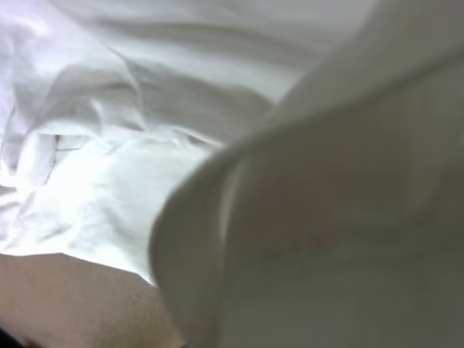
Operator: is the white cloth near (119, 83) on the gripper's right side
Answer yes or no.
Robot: No.
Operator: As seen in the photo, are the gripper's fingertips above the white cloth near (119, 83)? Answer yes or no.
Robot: No.
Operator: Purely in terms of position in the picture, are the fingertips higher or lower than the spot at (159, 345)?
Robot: Higher.
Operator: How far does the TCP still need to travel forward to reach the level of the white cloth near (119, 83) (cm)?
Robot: 11.5
